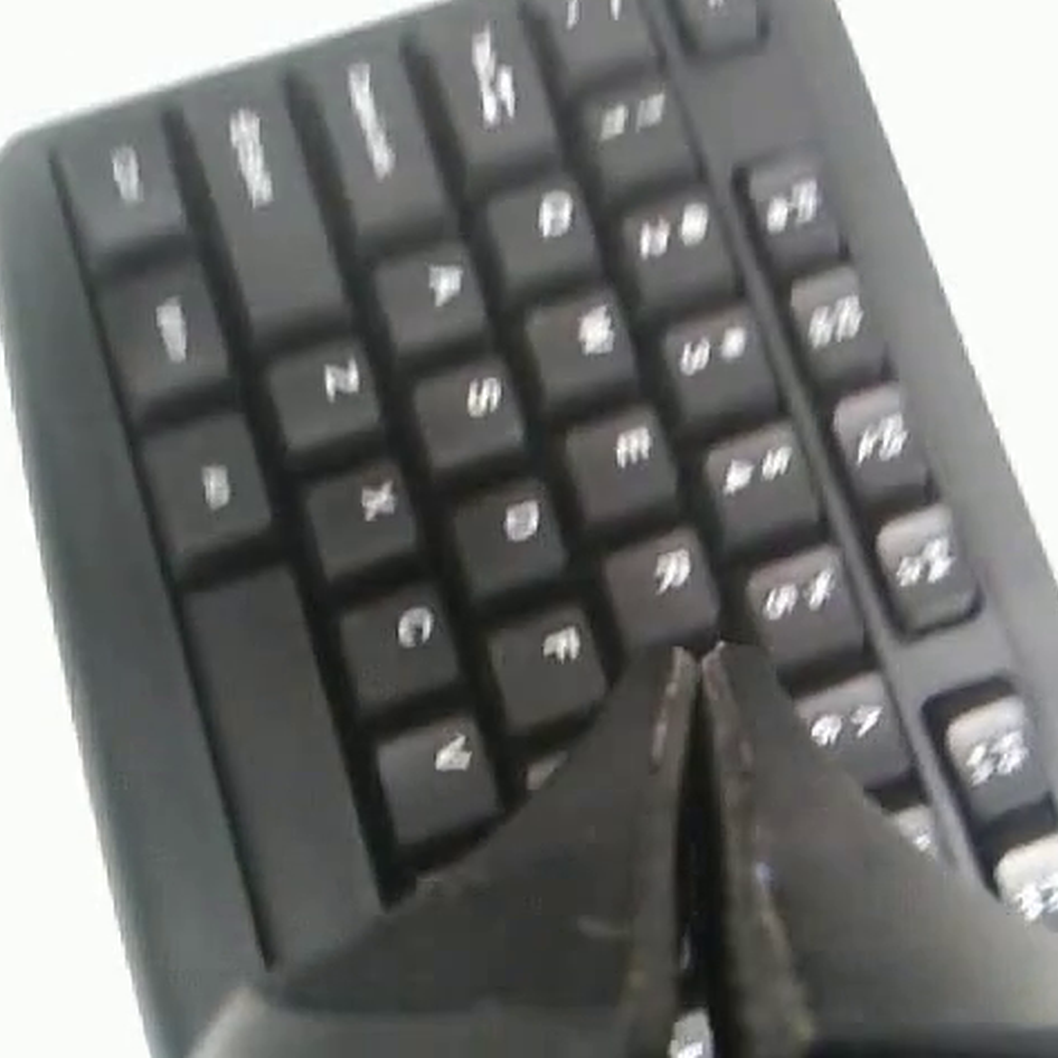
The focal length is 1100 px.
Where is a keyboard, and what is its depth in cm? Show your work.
Position in the image: (477, 347)
Edge pixels: (73, 700), (1015, 484)
Apparent size = sqrt((1015 - 73)**2 + (700 - 484)**2) = 966 px
Physical size ~ 14.2 cm
Distance from the camera = focal length * physical size / apparent size = 1100 * 14.2 / 966 = 16.2 cm
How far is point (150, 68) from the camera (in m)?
0.19
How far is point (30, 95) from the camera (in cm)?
18.7
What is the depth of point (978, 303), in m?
0.19
